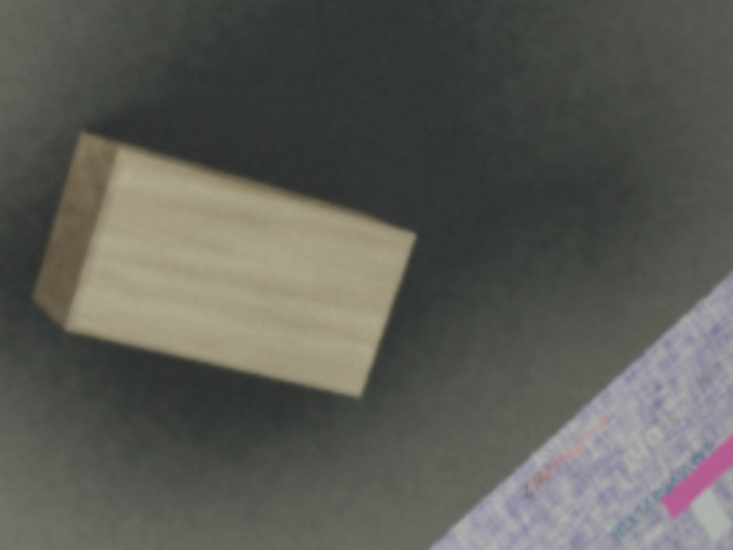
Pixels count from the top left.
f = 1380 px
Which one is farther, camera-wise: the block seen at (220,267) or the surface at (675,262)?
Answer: The surface at (675,262)
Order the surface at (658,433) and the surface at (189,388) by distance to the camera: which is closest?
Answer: The surface at (189,388)
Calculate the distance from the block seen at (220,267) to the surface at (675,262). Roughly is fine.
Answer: 0.10 m
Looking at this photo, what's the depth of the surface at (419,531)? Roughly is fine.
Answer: 0.26 m
